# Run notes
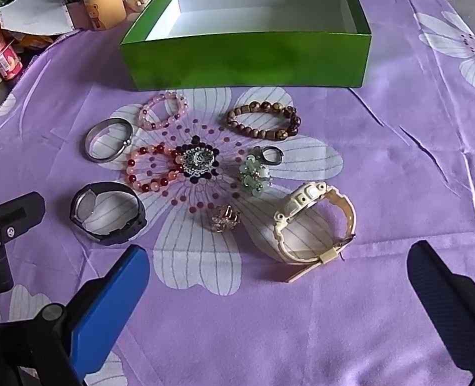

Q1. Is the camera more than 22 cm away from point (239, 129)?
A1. yes

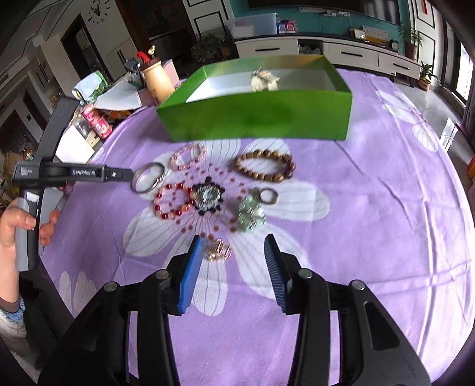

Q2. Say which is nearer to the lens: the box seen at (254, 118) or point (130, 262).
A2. point (130, 262)

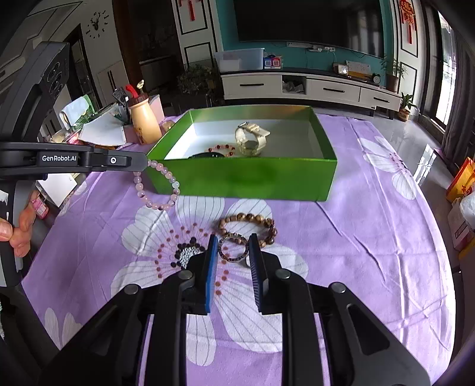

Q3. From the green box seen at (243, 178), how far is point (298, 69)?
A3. approx. 189.5 cm

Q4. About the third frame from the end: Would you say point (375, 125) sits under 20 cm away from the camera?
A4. no

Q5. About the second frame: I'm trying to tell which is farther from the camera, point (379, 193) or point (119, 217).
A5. point (119, 217)

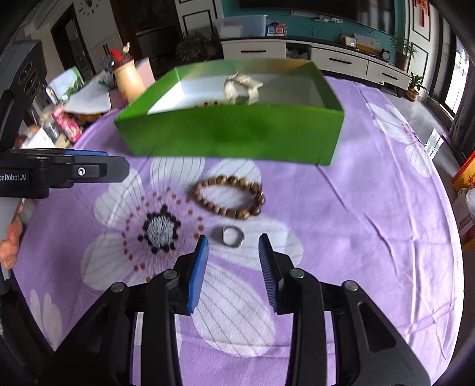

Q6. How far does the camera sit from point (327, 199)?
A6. approx. 17.0 cm

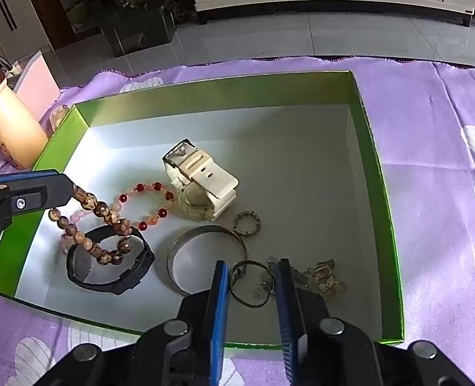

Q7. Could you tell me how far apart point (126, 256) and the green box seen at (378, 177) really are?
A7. approx. 20.0 cm

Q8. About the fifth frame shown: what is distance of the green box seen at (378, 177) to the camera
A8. approx. 15.9 cm

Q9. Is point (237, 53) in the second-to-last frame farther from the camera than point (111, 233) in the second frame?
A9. yes

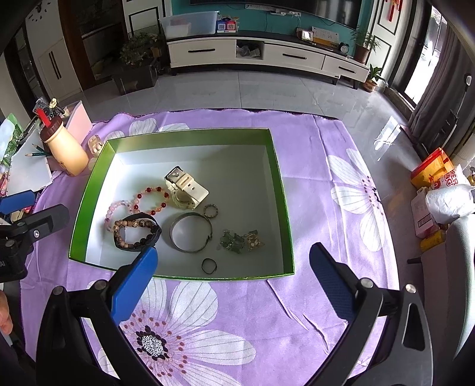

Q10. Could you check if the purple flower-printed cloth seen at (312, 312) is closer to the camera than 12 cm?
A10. no

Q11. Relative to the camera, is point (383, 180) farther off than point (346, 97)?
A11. no

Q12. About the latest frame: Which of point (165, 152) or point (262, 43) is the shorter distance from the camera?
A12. point (165, 152)

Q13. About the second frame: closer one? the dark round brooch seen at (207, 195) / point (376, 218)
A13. point (376, 218)

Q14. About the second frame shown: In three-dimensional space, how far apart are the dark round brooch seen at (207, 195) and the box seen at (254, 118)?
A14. approx. 11.7 cm

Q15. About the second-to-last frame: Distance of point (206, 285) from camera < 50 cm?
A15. yes

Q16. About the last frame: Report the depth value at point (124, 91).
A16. approx. 126.7 cm

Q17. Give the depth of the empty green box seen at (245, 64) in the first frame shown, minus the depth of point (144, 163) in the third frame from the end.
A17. 7.0 cm

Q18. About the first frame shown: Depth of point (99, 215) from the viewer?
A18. approx. 28.0 cm

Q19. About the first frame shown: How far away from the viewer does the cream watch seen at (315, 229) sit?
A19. approx. 24.5 cm

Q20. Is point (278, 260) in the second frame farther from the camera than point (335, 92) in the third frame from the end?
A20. no

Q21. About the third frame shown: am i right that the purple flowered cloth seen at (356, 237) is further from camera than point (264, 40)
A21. no

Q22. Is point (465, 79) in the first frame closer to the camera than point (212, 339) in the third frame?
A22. no

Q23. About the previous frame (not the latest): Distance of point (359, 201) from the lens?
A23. approx. 22.2 cm

